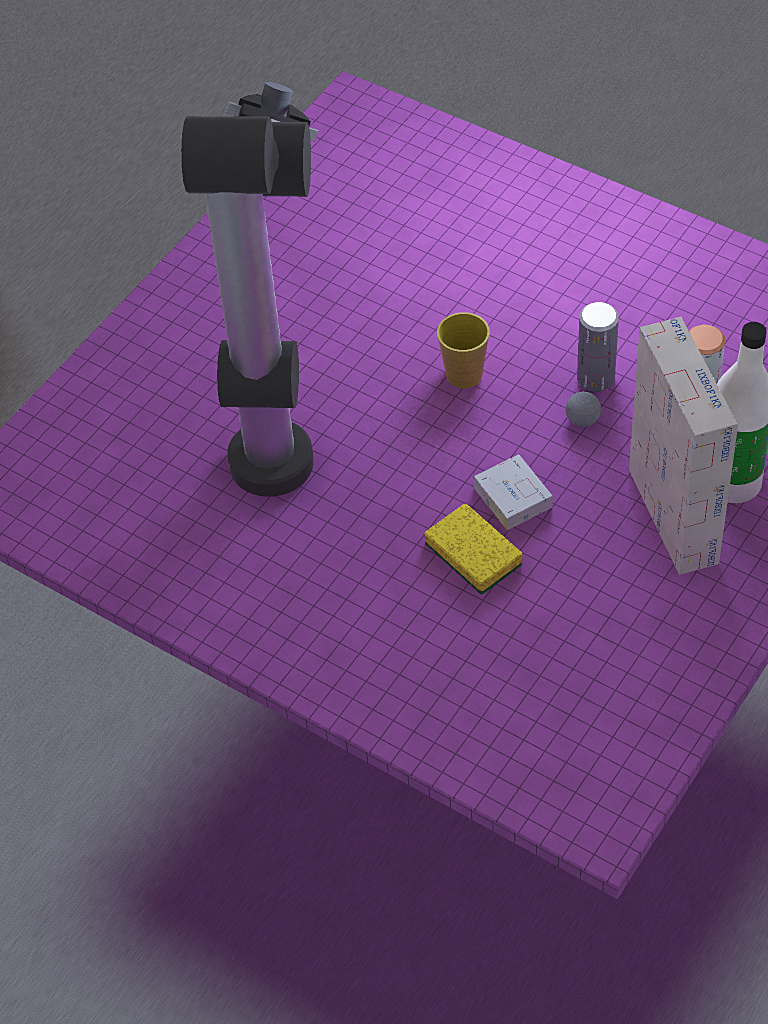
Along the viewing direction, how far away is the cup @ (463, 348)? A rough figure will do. approximately 3.0 m
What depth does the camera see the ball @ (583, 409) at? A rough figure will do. approximately 2.9 m
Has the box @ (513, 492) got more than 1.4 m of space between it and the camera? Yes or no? yes
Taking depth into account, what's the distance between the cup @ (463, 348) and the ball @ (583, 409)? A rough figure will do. approximately 0.2 m
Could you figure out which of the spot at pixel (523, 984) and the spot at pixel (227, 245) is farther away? the spot at pixel (523, 984)
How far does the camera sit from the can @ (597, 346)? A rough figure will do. approximately 2.8 m
